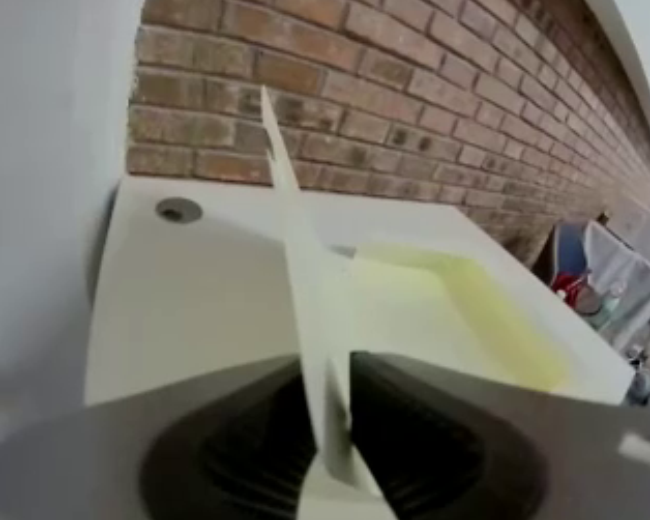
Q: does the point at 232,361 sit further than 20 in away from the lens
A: nope
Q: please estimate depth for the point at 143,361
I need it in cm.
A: 25 cm
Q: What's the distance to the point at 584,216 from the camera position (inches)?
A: 59 in
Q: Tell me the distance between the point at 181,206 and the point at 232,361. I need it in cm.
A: 26 cm
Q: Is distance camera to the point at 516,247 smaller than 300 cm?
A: yep
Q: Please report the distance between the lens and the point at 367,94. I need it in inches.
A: 20 in
